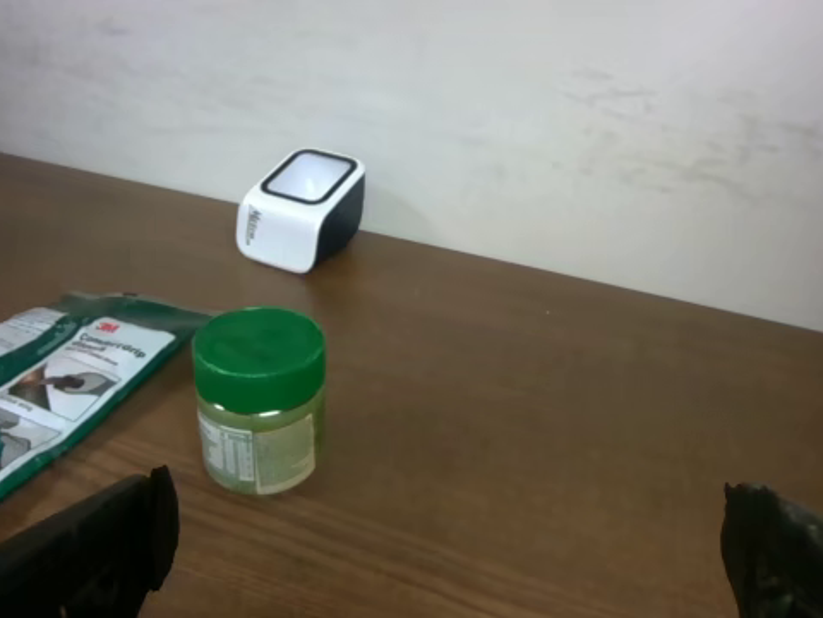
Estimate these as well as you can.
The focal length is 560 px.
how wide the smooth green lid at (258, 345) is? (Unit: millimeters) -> Just about 63 millimeters.
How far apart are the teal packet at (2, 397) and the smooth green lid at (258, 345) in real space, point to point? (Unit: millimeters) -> Around 167 millimeters.
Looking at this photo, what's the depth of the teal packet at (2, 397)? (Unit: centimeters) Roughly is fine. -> 32 centimeters.
